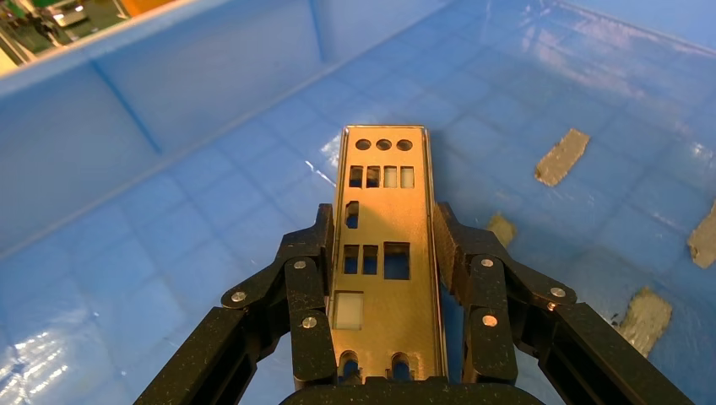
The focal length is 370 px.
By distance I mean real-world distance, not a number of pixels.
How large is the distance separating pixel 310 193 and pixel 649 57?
0.244 meters

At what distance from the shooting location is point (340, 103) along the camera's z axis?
0.241 meters

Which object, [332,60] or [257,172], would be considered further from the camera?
[332,60]

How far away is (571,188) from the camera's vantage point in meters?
0.189

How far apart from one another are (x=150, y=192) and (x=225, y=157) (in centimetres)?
4.6

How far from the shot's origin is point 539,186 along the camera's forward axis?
0.630 ft

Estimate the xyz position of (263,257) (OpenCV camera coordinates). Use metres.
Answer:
(-0.047, 0.025, 0.180)

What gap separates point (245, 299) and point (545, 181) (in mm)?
163

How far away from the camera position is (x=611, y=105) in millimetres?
221

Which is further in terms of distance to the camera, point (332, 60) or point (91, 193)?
point (332, 60)

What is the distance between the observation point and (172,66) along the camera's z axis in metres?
0.186

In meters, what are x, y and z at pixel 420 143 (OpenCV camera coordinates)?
(0.033, -0.034, 0.197)

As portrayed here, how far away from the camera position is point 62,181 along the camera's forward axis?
7.31 inches

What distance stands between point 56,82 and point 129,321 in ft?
0.361

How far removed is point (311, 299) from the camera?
0.103 meters

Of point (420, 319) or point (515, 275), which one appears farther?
point (420, 319)

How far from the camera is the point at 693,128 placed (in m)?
0.206

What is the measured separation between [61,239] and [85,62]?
0.096 m

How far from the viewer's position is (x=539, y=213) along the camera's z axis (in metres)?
0.183

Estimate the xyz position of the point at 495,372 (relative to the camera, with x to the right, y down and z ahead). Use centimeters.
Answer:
(3.0, 3.7, 8.1)

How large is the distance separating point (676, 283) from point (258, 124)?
9.10 inches

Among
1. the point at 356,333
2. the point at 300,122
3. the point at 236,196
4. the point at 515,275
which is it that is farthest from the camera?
the point at 300,122

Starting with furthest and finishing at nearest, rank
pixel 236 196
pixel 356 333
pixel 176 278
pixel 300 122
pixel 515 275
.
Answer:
pixel 300 122 > pixel 236 196 > pixel 176 278 > pixel 356 333 > pixel 515 275
